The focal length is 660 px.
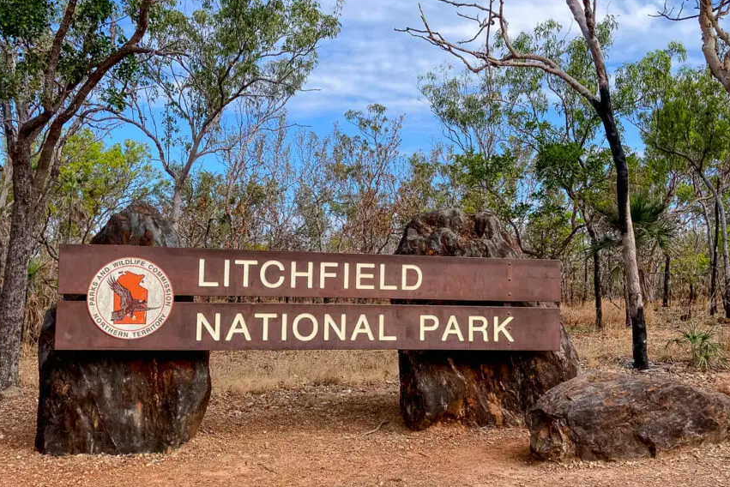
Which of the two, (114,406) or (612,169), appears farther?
(612,169)

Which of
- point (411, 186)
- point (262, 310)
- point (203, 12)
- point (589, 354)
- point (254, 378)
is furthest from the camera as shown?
point (411, 186)

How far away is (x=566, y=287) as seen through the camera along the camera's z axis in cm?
3342

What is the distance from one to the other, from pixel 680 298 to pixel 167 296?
103ft

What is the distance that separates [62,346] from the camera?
651 centimetres

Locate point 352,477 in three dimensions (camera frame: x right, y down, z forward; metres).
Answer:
(-0.11, 2.09, 5.90)

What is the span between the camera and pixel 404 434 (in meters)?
7.47

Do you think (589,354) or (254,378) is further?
(589,354)

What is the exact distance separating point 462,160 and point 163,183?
57.1 feet

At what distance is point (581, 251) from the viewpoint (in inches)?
1115

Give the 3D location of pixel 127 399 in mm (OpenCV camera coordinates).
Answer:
(-2400, 1572, 6706)

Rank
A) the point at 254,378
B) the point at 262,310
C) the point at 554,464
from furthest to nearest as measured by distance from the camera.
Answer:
the point at 254,378 > the point at 262,310 > the point at 554,464

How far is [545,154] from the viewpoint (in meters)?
18.9

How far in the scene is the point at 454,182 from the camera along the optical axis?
25615mm

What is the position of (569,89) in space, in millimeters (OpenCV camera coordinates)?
(7659, -5777, 24445)

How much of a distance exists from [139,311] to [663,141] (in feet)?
68.3

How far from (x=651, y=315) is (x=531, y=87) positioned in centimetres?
1051

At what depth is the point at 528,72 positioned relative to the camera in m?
26.4

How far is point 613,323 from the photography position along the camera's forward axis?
67.2 feet

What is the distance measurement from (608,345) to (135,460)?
1192 centimetres

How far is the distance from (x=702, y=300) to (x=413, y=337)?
81.5ft

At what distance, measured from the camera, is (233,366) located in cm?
1311

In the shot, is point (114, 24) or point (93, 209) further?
point (93, 209)
